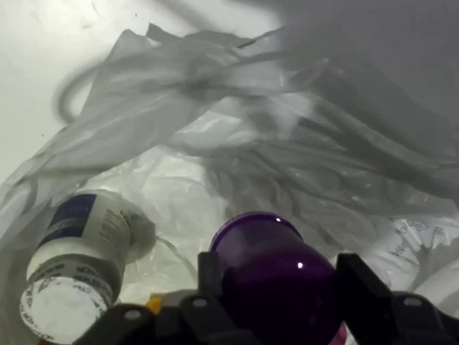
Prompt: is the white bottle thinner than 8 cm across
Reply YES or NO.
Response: YES.

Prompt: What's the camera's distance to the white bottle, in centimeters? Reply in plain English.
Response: 20.1 cm from the camera.

